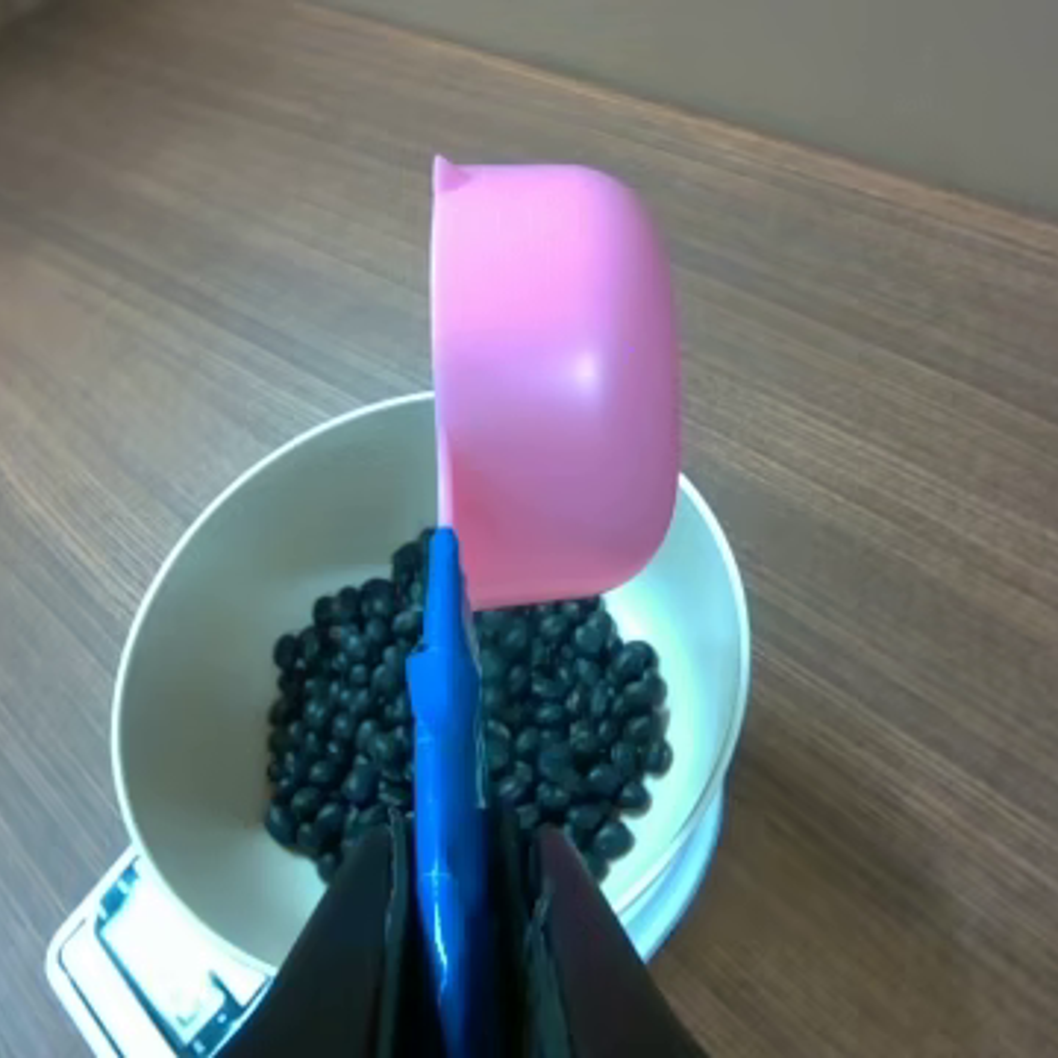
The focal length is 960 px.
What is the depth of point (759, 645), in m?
0.326
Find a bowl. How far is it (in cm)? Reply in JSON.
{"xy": [295, 533], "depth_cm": 30.5}
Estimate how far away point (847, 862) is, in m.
0.283
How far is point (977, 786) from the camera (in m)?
0.284
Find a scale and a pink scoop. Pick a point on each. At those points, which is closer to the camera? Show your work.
Scale: at (160, 997), depth ≈ 29.6 cm
Pink scoop: at (551, 274), depth ≈ 12.8 cm
Compare the depths: 12.8 < 29.6
Closer to the camera: pink scoop
